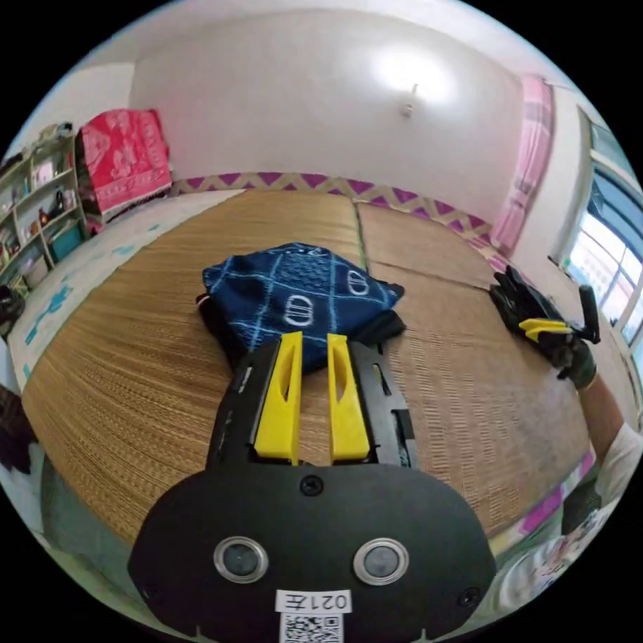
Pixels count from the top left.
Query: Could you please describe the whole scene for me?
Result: A black gripper with yellow fingers reaches over a bed or platform covered with a woven tan mat, where dark blue patterned fabric lies. To the right is a gloved hand beside another black and yellow device, near a pink curtain and a window. Shelves full of items and a red cloth are on the left, and a light shines on the pale wall at the back.
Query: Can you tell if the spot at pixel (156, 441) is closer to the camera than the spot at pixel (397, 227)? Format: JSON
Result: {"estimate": true}
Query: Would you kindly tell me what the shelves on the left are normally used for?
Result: Storing and displaying items
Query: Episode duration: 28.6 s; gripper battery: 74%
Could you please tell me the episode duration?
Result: 28.6 s
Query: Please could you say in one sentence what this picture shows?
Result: A fisheye view shows a black and yellow gripper over a woven mat with folded dark blue patterned fabric on it, in a room with shelves and a window.
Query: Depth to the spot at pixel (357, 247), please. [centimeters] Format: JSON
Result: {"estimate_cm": 81.8}
